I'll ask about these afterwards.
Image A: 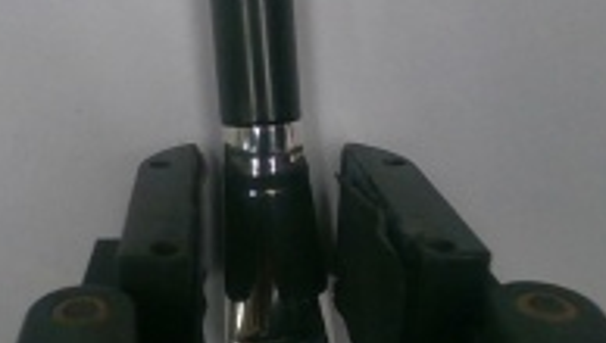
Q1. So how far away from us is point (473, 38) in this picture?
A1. 107 mm.

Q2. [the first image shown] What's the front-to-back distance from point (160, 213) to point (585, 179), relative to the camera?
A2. 37 mm.

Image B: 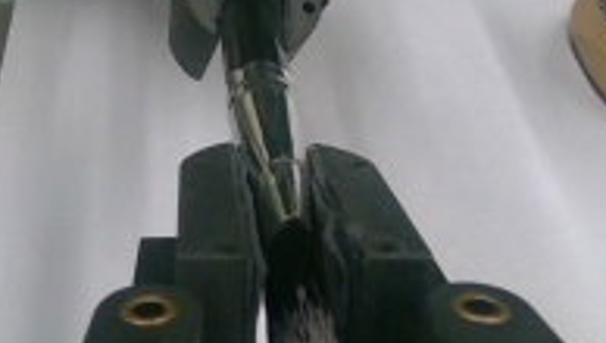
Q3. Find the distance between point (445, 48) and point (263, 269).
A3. 232 mm.

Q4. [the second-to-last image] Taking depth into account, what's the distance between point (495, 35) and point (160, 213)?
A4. 61 mm.

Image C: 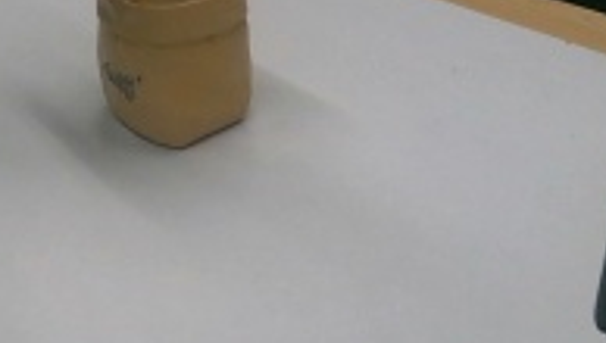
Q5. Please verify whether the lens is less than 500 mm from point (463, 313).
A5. Yes.

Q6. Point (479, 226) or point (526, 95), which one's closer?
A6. Point (479, 226).

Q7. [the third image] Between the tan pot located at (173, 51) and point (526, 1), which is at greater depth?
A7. Point (526, 1).

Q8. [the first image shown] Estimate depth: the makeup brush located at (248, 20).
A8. 85 mm.

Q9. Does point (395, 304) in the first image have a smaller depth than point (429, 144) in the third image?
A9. Yes.

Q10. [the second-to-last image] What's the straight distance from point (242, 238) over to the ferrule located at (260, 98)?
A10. 34 mm.

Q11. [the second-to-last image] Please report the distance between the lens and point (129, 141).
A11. 250 mm.

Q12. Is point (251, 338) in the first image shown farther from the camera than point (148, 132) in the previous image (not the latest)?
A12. No.

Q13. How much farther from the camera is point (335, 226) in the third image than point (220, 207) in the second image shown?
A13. 204 mm.

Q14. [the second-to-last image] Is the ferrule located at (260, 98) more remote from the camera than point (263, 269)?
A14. Yes.

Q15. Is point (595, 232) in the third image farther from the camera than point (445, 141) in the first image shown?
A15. Yes.

